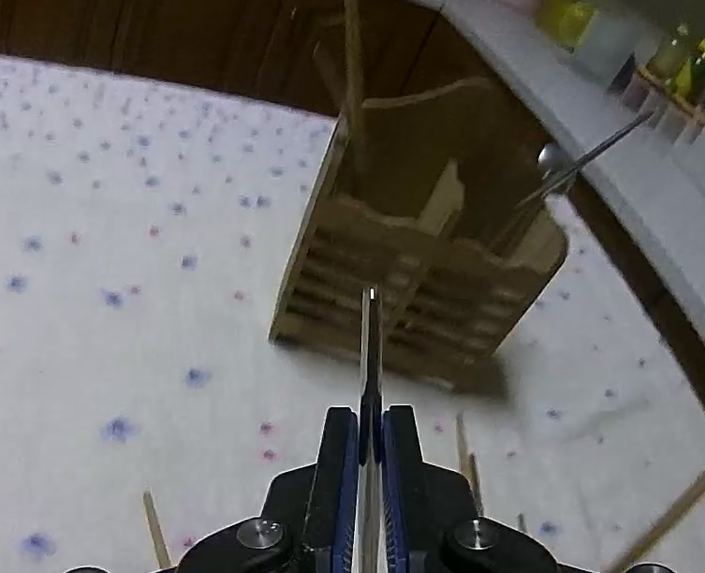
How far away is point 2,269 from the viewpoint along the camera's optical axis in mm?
322

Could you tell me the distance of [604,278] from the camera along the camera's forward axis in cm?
59.1

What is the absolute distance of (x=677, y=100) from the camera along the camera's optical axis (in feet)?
3.223

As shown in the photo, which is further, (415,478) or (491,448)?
(491,448)

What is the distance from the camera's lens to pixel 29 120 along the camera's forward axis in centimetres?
43.8

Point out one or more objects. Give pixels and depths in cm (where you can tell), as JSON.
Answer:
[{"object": "slatted wooden utensil holder", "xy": [428, 271], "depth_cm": 32.8}, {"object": "metal chopstick", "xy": [370, 355]}]

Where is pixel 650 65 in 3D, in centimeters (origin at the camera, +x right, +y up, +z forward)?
(69.9, 52.0, 116.0)

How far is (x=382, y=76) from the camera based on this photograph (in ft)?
4.421

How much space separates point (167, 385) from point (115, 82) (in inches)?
14.59

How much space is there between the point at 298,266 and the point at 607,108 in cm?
92.9

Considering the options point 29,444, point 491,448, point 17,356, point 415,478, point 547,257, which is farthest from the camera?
point 491,448

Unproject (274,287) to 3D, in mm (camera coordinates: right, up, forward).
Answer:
(-55, -1, 407)

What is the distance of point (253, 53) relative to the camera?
1.252m

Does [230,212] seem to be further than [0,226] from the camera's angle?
Yes

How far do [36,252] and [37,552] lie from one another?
20.3 centimetres

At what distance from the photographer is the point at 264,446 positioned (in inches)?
12.25

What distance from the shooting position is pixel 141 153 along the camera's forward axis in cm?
46.5

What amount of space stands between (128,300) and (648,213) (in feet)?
2.033
